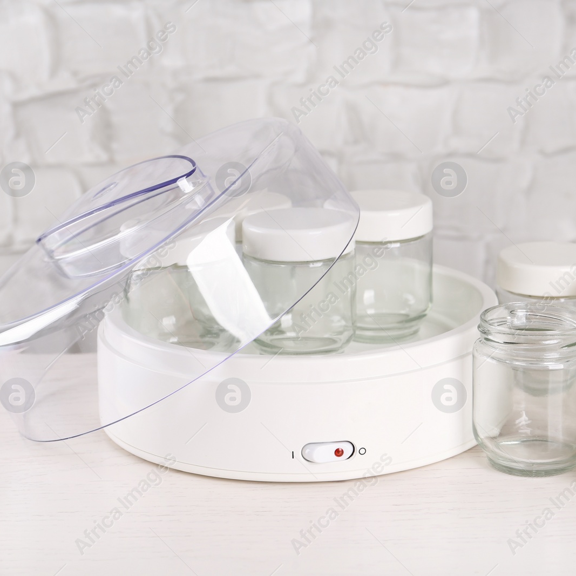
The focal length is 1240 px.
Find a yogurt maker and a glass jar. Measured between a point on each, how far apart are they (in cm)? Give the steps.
Yogurt maker: pixel (206, 326), depth ≈ 68.1 cm
Glass jar: pixel (534, 387), depth ≈ 72.6 cm
Difference across the image ≈ 19.0 cm
Depth difference = 72.6 - 68.1 = 4.5 cm
Total distance = sqrt(difference across the image^2 + depth difference^2) = sqrt(19.0^2 + 4.5^2) = 19.5 cm
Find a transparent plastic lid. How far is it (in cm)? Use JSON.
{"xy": [148, 270], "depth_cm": 66.1}
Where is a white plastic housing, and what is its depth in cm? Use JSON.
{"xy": [302, 397], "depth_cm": 68.3}
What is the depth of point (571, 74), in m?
0.96
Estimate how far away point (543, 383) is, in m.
0.72
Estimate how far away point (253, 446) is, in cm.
69.4
